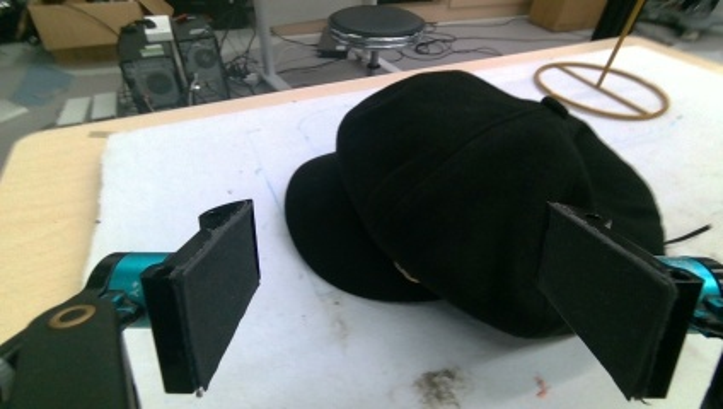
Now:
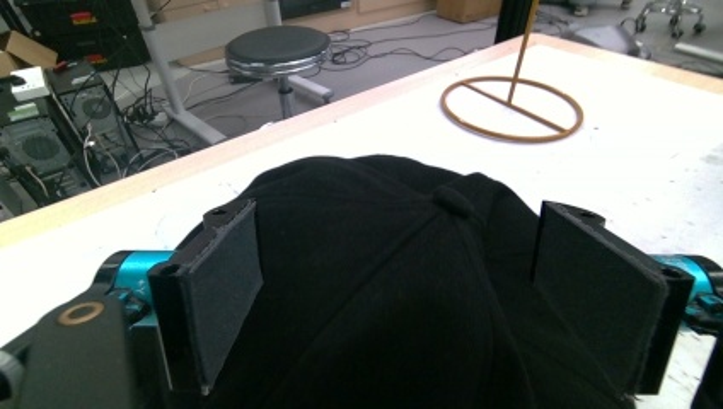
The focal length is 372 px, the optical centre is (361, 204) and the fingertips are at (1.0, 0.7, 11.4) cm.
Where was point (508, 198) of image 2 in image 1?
[589, 136]
